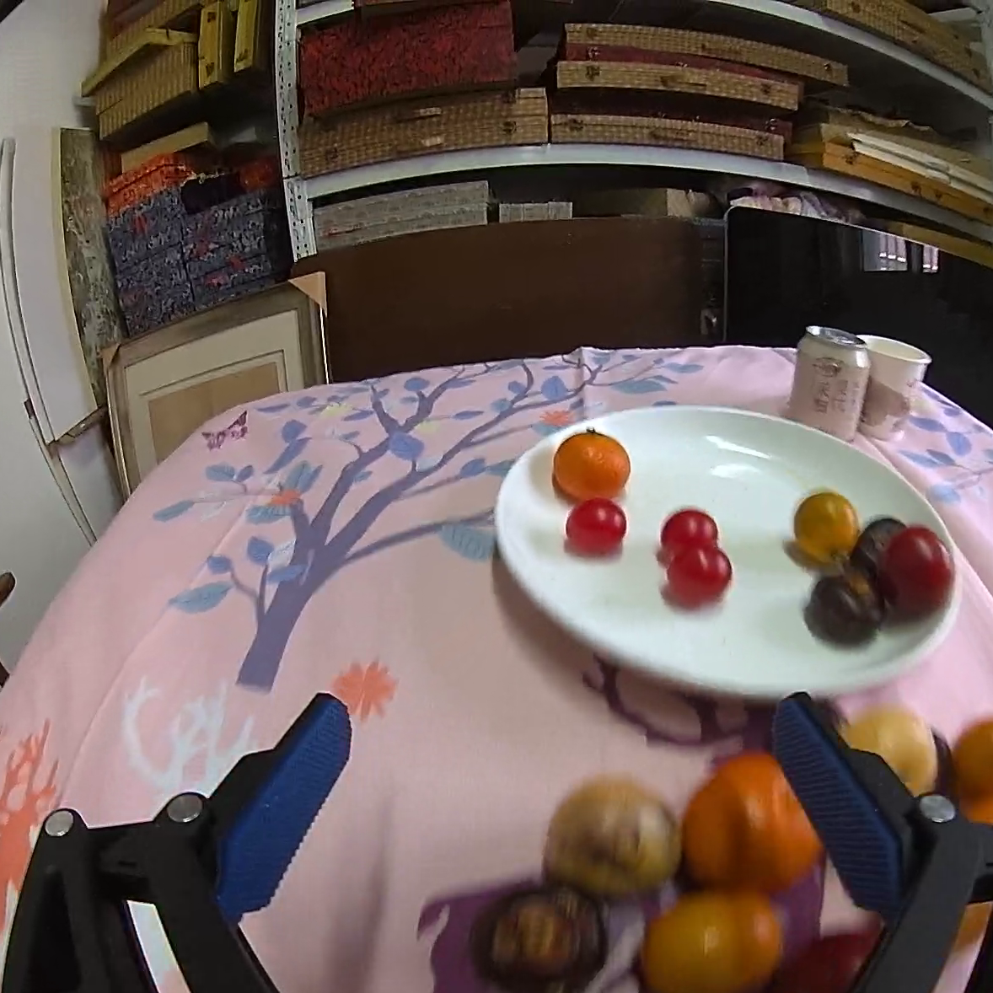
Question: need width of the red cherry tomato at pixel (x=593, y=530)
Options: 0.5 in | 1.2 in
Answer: 1.2 in

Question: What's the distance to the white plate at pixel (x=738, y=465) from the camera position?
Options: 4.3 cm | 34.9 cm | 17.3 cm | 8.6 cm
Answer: 34.9 cm

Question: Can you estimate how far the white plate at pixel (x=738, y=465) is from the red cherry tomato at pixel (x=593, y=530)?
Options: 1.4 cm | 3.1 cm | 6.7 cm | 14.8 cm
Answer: 14.8 cm

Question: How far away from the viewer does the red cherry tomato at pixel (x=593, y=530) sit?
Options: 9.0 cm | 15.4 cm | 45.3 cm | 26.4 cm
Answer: 26.4 cm

